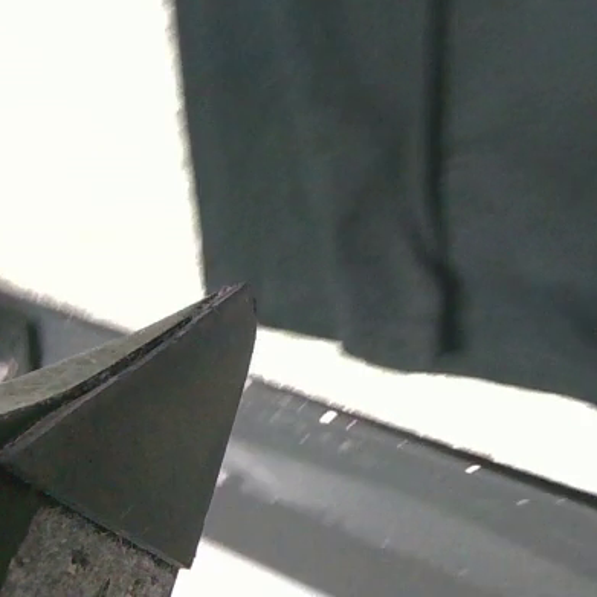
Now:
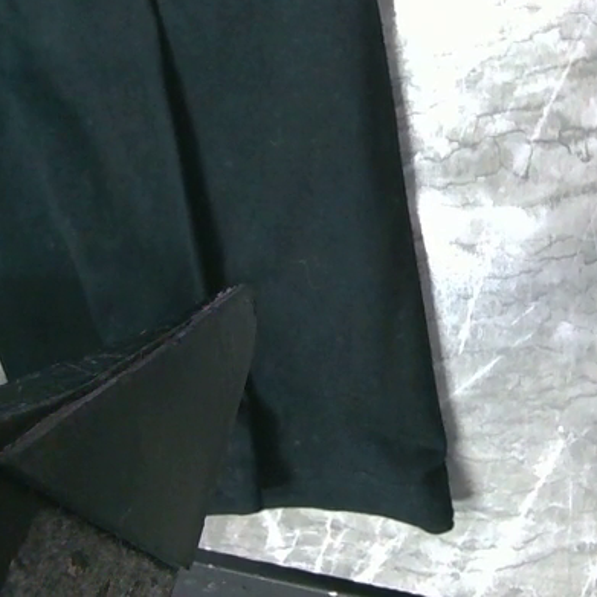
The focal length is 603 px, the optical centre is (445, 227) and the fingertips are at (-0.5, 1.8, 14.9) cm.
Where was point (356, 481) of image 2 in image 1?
[533, 357]
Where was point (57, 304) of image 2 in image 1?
[261, 145]
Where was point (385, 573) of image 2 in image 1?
[532, 456]
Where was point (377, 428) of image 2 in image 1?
[574, 305]
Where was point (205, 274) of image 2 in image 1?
[429, 129]
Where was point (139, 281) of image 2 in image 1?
[358, 128]
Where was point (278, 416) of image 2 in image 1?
[467, 285]
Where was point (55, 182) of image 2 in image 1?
[288, 25]
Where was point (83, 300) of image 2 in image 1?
[293, 139]
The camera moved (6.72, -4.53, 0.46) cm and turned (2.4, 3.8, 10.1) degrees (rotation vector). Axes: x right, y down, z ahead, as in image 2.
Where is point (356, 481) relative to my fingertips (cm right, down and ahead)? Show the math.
In image 1: (533, 357)
Lens distortion: small
Corrected for the turn = (533, 357) rotated by (-2.4, -3.8, -10.1) degrees = (517, 368)
Disparity in x = 517 - 356 = 161 px
Pixels from centre = 517 - 445 = 72 px
Depth = (focal length · move right - pixels from centre · move ahead) / disparity = (603 · 6.72 - 72 · 0.46) / 161 = (4052.16 - 33.12) / 161 = 4019.04 / 161 = 25.0 cm
Right of the camera = (x - centre x) · depth / focal length = (356 - 445) · 25.0 / 603 = -3.7 cm
Down from the camera = (y - centre y) · depth / focal length = (481 - 227) · 25.0 / 603 = 10.5 cm
From the fingertips = (right, down, depth) - fingertips = (-3.7, 10.5, 25.0) - (-0.5, 1.8, 14.9) = (-3.2, 8.7, 10.1) cm
Between the fingers? no
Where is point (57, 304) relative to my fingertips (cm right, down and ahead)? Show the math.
In image 1: (261, 145)
Lens distortion: small
Corrected for the turn = (261, 145) rotated by (-2.4, -3.8, -10.1) degrees = (208, 207)
Disparity in x = 208 - 57 = 151 px
Pixels from centre = 208 - 445 = -237 px
Depth = (focal length · move right - pixels from centre · move ahead) / disparity = (603 · 6.72 - (-237) · 0.46) / 151 = (4052.16 - (-109.02)) / 151 = 4161.18 / 151 = 27.6 cm
Right of the camera ≈ -18.1 cm
Down from the camera ≈ 3.6 cm
From the fingertips = (right, down, depth) - fingertips = (-18.1, 3.6, 27.6) - (-0.5, 1.8, 14.9) = (-17.6, 1.8, 12.7) cm
Between the fingers? no
